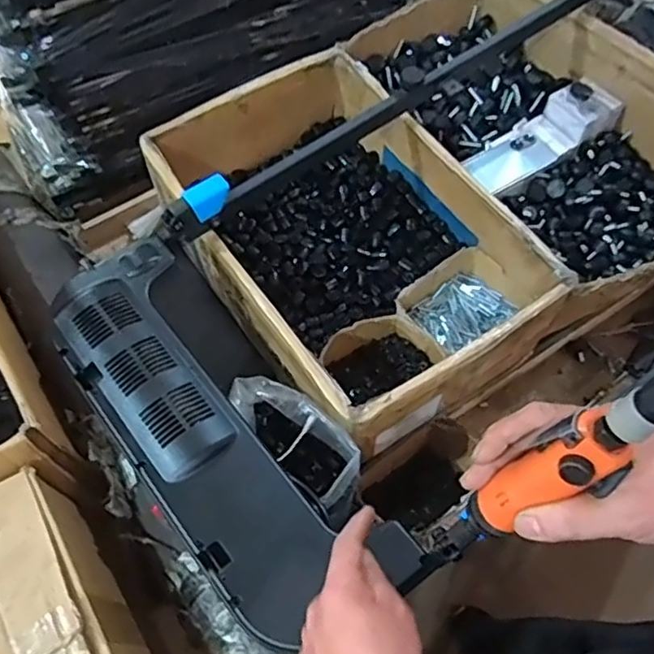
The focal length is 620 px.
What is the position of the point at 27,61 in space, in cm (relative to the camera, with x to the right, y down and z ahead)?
(-66.1, -57.7, 142.4)

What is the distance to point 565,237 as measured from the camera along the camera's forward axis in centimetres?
96.2

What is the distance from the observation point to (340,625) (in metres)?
0.427

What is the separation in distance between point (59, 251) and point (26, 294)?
71 mm

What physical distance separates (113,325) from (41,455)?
0.152 metres

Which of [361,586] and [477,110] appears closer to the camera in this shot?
[361,586]

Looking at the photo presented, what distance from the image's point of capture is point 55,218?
0.860 m

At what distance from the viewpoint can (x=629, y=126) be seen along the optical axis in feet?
3.403

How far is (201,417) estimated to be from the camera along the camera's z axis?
0.618 m

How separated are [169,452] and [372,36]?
2.642 ft

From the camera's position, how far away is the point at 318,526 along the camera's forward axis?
22.22 inches

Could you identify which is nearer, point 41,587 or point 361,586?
point 361,586

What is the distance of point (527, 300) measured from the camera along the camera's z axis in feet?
2.849

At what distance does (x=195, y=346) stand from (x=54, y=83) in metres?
0.886

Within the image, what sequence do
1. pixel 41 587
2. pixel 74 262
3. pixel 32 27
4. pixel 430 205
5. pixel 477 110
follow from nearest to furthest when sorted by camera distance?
pixel 41 587 → pixel 74 262 → pixel 430 205 → pixel 477 110 → pixel 32 27

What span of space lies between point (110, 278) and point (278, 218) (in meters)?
0.366

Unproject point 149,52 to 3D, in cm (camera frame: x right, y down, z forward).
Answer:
(-43.7, -66.4, 159.7)

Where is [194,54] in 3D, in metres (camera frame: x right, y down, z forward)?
(-0.338, -0.683, 1.657)

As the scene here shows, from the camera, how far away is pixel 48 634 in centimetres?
51.3

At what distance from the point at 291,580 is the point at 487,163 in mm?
707

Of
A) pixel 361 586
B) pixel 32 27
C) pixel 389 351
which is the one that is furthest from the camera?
pixel 32 27

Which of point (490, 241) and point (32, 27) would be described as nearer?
point (490, 241)

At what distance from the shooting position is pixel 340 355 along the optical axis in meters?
0.862
